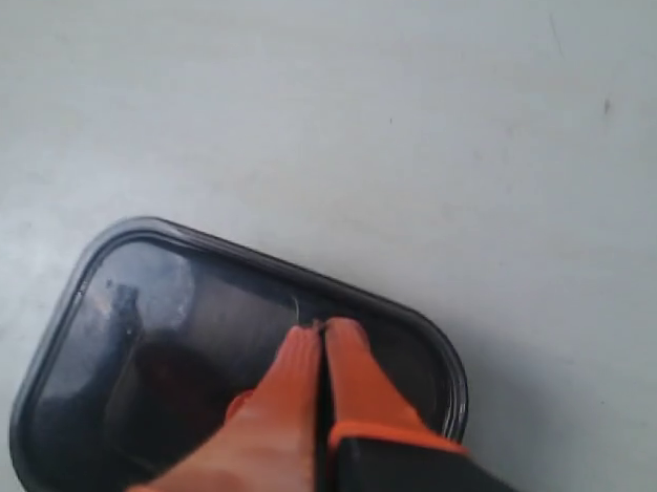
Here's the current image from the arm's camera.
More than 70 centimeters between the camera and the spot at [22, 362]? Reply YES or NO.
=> NO
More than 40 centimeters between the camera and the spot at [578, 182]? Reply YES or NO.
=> NO
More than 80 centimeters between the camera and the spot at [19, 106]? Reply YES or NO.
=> NO
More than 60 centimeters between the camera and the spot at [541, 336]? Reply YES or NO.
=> NO
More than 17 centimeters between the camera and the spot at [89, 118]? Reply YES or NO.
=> YES
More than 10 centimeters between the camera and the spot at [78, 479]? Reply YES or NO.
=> YES
